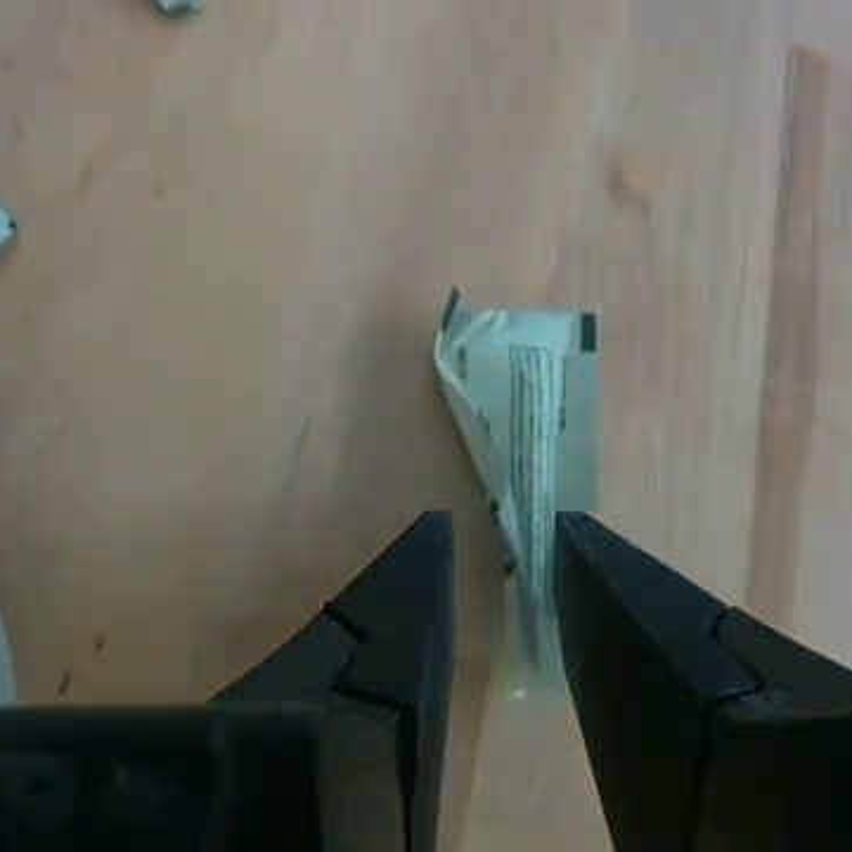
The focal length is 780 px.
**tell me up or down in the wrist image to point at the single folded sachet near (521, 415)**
Up

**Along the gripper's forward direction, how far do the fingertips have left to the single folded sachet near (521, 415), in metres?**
0.016 metres

